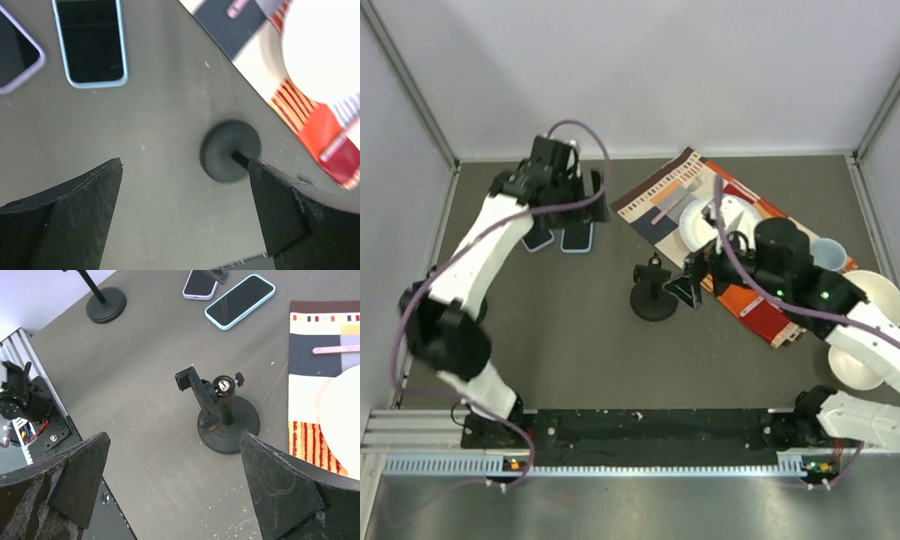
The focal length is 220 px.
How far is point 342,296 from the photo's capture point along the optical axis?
0.45 m

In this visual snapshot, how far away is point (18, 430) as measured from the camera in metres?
0.52

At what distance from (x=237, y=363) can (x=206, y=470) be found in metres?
0.22

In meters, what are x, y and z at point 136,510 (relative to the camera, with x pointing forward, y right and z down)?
(0.397, -0.079, 0.188)

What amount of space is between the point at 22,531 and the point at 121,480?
37.5 cm

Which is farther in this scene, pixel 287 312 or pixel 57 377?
pixel 57 377

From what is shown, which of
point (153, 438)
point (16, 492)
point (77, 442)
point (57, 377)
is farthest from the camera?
point (57, 377)

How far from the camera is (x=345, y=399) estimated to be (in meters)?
0.35

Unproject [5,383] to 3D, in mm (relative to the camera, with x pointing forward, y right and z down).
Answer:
(382, -306, -40)

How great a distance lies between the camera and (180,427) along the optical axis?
431 millimetres

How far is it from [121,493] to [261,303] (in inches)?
19.38

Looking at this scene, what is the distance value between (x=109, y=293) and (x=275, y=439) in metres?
0.54

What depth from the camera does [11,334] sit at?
0.64 meters

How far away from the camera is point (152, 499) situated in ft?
1.30

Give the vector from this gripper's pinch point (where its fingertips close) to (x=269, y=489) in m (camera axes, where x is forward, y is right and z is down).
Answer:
(-0.047, 0.045, 0.019)

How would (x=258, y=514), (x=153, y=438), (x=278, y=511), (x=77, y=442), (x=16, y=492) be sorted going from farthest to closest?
(x=77, y=442)
(x=153, y=438)
(x=258, y=514)
(x=278, y=511)
(x=16, y=492)

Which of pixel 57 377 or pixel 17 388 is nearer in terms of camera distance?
pixel 17 388

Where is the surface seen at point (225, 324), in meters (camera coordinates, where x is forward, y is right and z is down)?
(0.474, 0.098, -0.178)

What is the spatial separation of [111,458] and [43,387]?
0.850 ft

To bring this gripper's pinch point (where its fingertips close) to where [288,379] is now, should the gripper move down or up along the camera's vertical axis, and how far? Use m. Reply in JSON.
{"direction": "up", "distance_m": 0.073}

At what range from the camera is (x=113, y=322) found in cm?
56.8

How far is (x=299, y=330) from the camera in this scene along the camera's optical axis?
44.0cm

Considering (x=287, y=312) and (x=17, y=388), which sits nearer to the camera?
(x=17, y=388)

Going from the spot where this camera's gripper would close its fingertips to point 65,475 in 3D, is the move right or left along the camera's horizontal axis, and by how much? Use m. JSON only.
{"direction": "left", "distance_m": 0.044}

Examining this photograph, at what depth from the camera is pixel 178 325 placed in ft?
1.69

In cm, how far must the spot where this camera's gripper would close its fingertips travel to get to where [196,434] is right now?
27.4

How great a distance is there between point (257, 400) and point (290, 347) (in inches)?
5.07
